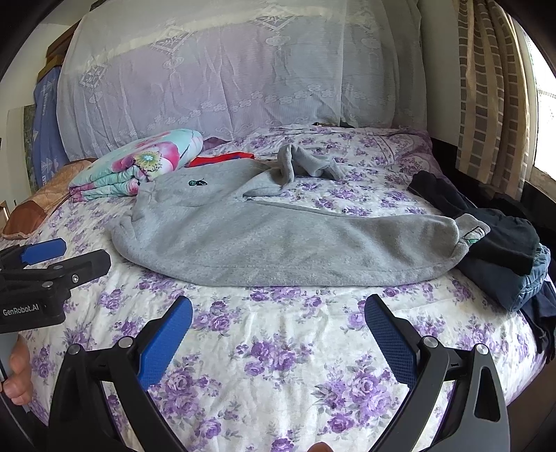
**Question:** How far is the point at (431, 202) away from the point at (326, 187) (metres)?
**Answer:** 0.297 m

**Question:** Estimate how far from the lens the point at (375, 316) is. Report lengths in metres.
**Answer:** 0.095 m

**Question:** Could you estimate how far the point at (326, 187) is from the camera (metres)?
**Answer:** 0.518 m

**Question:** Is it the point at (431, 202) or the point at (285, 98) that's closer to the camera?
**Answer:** the point at (431, 202)

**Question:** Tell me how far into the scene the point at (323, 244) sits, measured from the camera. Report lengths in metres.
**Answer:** 0.318 m

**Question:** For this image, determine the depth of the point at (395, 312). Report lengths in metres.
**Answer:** 0.203 m

